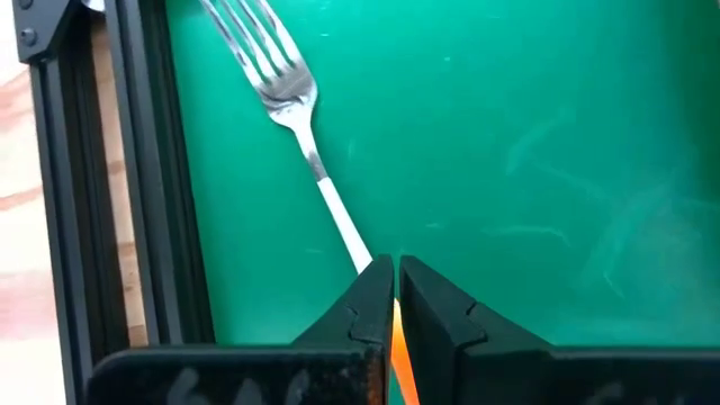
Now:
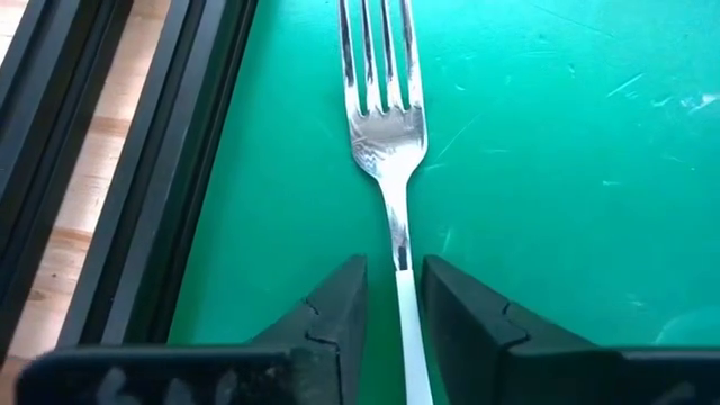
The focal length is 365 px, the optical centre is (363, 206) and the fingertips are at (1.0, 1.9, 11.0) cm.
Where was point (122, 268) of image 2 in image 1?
[160, 266]
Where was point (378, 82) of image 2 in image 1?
[265, 56]
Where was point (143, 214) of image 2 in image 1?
[156, 220]
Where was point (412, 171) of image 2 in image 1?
[311, 112]
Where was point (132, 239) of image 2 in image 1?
[157, 241]
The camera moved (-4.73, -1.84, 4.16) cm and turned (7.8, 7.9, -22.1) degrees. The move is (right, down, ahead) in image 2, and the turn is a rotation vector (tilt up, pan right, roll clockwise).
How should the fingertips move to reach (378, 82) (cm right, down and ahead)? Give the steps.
In image 1: (265, 56)
Lens distortion: small
Without the rotation = (265, 56) rotated by (-7.8, -7.9, 22.1) degrees = (271, 72)
Disparity in x = 271 − 378 = -107 px
Pixels from centre = 271 − 363 = -92 px
Depth = (focal length × move right − pixels from centre × move ahead) ÷ disparity = (365 × (-4.73) − (-92) × 4.16) ÷ (-107) = (-1726.45 − (-382.72)) ÷ (-107) = -1343.73 ÷ (-107) = 12.6 cm
Right of the camera = (x − centre x) × depth ÷ focal length = (378 − 363) × 12.6 ÷ 365 = 0.5 cm
Down from the camera = (y − centre y) × depth ÷ focal length = (82 − 206) × 12.6 ÷ 365 = -4.3 cm
From the fingertips = (right, down, depth) − fingertips = (0.5, -4.3, 12.6) − (1.0, 1.9, 11.0) = (-0.5, -6.2, 1.6) cm
Between the fingers? no
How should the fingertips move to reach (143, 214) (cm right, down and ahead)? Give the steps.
In image 1: (156, 220)
Lens distortion: small
Without the rotation = (156, 220) rotated by (-7.8, -7.9, 22.1) degrees = (86, 176)
Disparity in x = 86 − 143 = -57 px
Pixels from centre = 86 − 363 = -277 px
Depth = (focal length × move right − pixels from centre × move ahead) ÷ disparity = (365 × (-4.73) − (-277) × 4.16) ÷ (-57) = (-1726.45 − (-1152.32)) ÷ (-57) = -574.13 ÷ (-57) = 10.1 cm
Right of the camera = (x − centre x) × depth ÷ focal length = (143 − 363) × 10.1 ÷ 365 = -6.1 cm
Down from the camera = (y − centre y) × depth ÷ focal length = (214 − 206) × 10.1 ÷ 365 = 0.2 cm
From the fingertips = (right, down, depth) − fingertips = (-6.1, 0.2, 10.1) − (1.0, 1.9, 11.0) = (-7.1, -1.7, -0.9) cm
Between the fingers? no
